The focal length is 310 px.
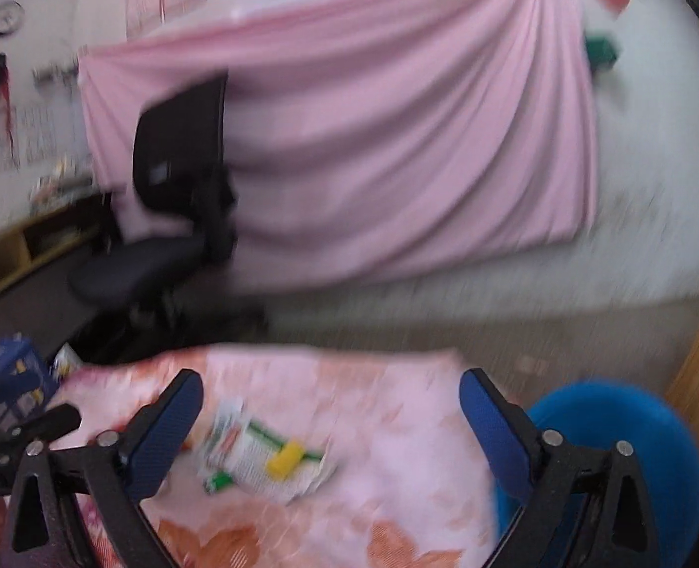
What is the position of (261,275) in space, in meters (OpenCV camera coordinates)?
(-0.308, -0.030, 1.037)

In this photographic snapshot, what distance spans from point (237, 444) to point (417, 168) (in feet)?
2.838

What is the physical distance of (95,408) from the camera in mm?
212

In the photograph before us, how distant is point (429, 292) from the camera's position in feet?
3.634

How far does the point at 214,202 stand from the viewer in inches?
24.85

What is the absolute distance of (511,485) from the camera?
0.063m

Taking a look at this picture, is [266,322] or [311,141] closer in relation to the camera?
[311,141]

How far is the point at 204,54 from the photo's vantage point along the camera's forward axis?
69.1 centimetres

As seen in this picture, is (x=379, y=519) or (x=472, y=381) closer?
(x=472, y=381)

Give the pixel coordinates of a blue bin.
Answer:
(675, 476)

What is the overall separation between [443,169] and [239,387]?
0.837 m

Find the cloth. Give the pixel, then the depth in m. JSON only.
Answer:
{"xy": [314, 542], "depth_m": 0.131}

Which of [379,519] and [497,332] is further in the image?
[497,332]

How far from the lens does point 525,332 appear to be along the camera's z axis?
1.035 meters

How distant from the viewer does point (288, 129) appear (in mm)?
828

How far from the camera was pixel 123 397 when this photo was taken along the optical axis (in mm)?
238

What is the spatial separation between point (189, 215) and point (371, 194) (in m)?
0.585

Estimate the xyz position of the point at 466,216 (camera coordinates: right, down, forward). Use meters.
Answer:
(0.369, -0.213, 0.894)

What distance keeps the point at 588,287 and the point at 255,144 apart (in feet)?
4.690
